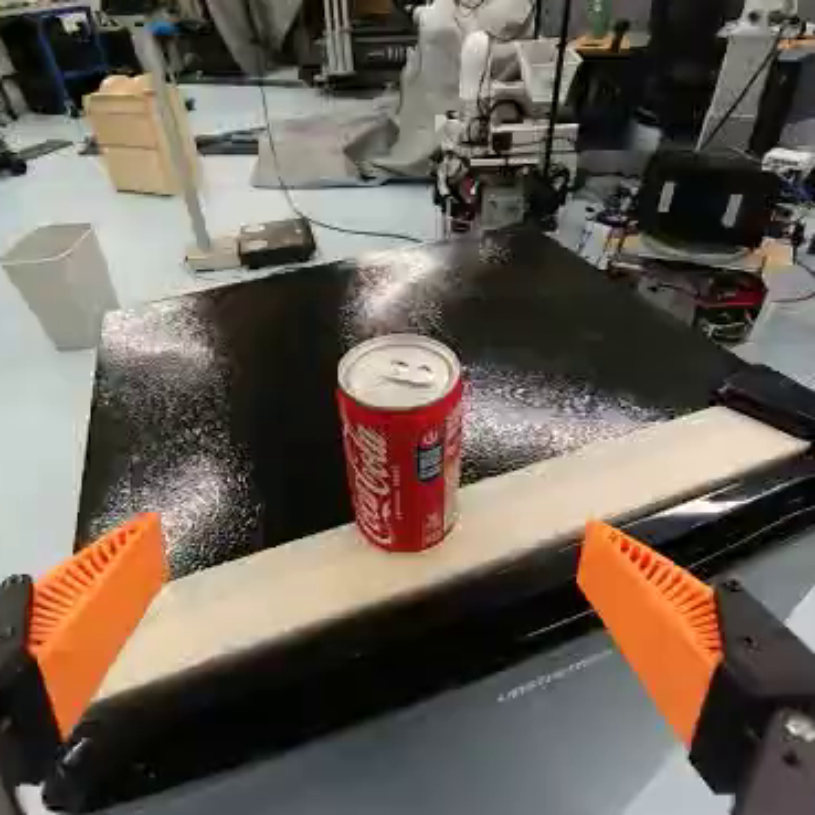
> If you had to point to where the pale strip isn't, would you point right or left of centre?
Right.
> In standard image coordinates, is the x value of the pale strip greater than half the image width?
No.
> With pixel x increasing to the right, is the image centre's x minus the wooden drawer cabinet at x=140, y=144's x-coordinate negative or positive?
Positive.
